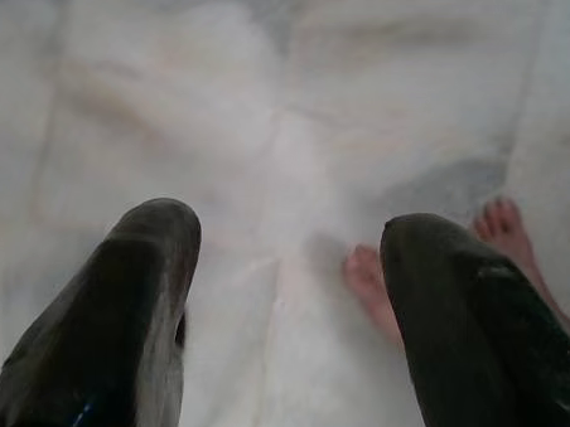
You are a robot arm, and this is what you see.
### What's the depth of the spot at pixel (10, 226) in this frame (cm)? Reply in plain English.
60.5 centimeters from the camera.

### Say how far the spot at pixel (10, 226) is from the spot at pixel (3, 285). In cm, please. Reply in plain English.
roughly 7.4 centimeters

### How far away does the spot at pixel (389, 154) sit from the point where this was shot (cm)? Reply in plain English.
I'd estimate 68.2 centimeters.

### So is the spot at pixel (3, 285) further from the camera than 30 centimeters, would you say?
yes

### I need the actual distance from the spot at pixel (389, 154) to the spot at pixel (231, 365), not the on-screen one. In cm, please. Reply in plain English.
Around 34.2 centimeters.

